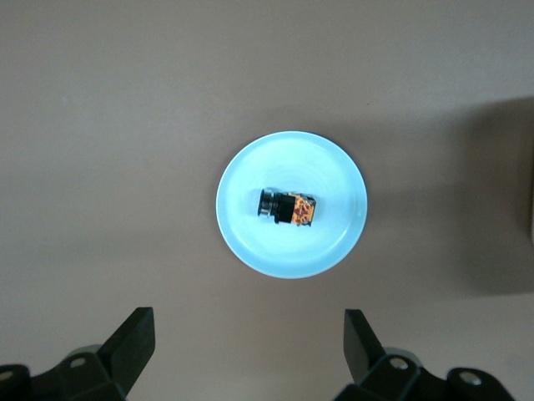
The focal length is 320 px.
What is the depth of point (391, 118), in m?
0.390
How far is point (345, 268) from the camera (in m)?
0.436
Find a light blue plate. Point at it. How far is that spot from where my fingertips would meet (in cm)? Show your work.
Where the fingertips would meet: at (249, 326), depth ~ 16.4 cm
Light blue plate: at (297, 162), depth ~ 39.8 cm
Forward = object depth - fingertip depth = 39.8 - 16.4 = 23.4 cm
Right of the fingertips ~ 4.5 cm
Down from the fingertips ~ -11.3 cm
Total distance = sqrt(forward**2 + right**2 + down**2) = sqrt(23.4**2 + 4.5**2 + (-11.3)**2) = 26.4 cm
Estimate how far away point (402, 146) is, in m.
0.398
